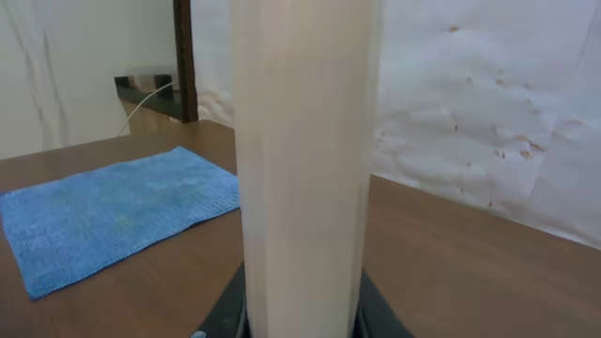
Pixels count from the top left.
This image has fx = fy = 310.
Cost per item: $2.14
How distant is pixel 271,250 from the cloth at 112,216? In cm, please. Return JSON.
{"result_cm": 45.2}
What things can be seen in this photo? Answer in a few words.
Pale column-like object, blue cloth, brown table, dark gripper tips, white wall covering
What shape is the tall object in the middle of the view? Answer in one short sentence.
It looks like a smooth, upright cylinder that narrows slightly toward the bottom.
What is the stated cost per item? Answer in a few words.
$2.14 per item
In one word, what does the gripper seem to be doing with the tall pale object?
Holding
